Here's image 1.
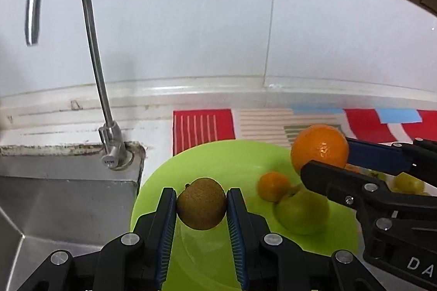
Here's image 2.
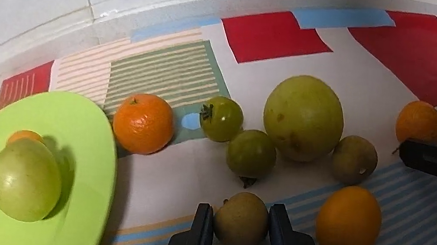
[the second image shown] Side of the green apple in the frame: left.
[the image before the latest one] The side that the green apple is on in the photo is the right.
